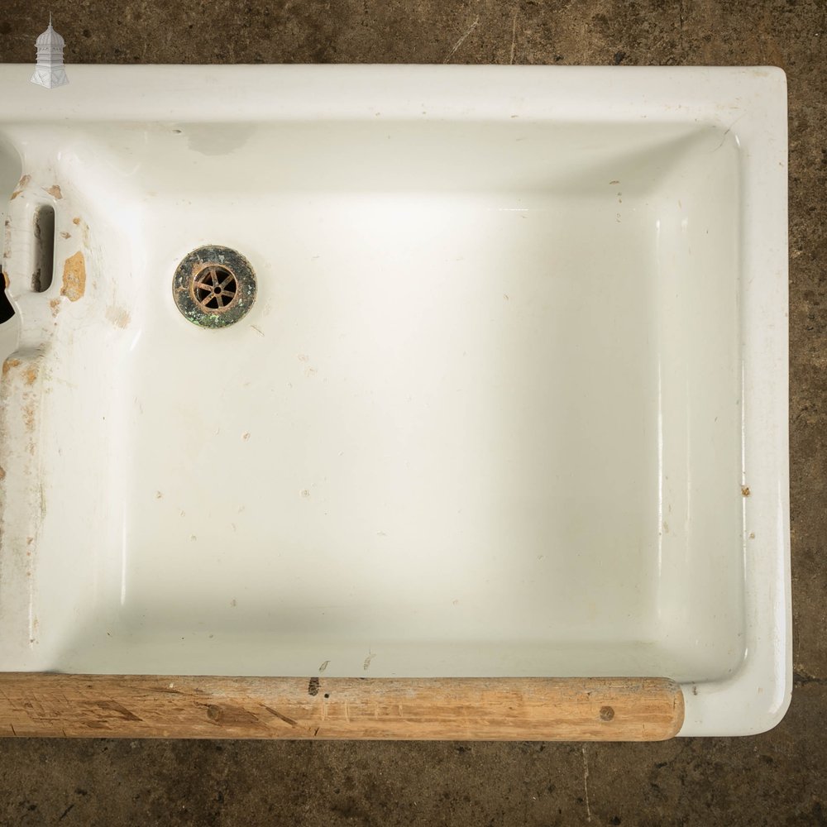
**In this image, is the metal drain strainer at 214,286 narrower than 5 cm?**
no

**How far is the metal drain strainer at 214,286 from the drain hole at 44,249? Tell me briefly.**
Around 14.1 cm, point to point.

**How long is the drain hole at 44,249 from one end to the other? Tell me briefly.**
Probably 7.1 cm.

**How wide must the gripper open to fit around the drain hole at 44,249? Tell me briefly.**
Looks like 1.6 cm.

